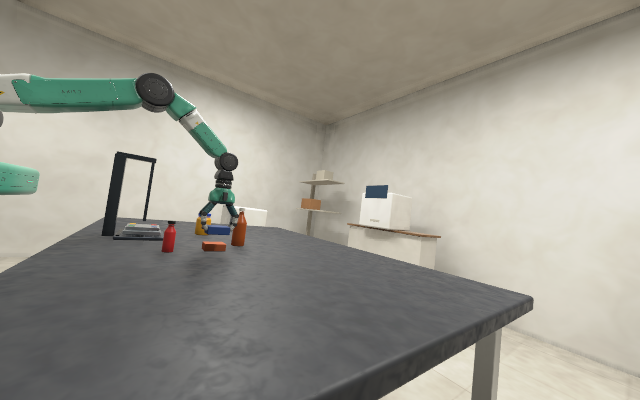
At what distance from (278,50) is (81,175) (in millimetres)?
3188

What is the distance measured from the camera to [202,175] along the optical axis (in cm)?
406.6

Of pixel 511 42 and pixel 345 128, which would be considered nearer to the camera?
pixel 511 42

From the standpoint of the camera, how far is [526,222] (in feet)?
8.059

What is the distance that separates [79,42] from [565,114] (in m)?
5.893

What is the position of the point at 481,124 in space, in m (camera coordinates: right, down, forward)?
(2.026, -0.947, 2.919)

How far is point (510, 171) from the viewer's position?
103.22 inches

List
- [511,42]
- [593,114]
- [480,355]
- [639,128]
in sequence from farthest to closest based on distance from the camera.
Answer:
1. [511,42]
2. [593,114]
3. [639,128]
4. [480,355]

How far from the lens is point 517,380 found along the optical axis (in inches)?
62.79

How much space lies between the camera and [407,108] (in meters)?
3.833

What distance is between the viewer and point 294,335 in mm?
377

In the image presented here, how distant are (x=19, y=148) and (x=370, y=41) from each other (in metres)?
4.488

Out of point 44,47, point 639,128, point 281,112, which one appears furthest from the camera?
point 281,112

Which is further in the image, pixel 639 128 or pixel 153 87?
pixel 639 128

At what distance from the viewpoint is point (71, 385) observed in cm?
23.4

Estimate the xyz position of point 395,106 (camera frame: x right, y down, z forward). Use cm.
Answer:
(131.0, -162.2, 403.6)

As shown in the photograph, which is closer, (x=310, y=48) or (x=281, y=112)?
(x=310, y=48)

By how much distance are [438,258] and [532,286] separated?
95.9cm

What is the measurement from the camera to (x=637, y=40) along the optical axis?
202.1 cm

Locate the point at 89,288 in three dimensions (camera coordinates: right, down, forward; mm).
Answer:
(-456, 175, 460)

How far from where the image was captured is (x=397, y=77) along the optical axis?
3442 millimetres

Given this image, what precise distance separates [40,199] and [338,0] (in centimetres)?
429.3

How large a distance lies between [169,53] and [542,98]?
4.891m
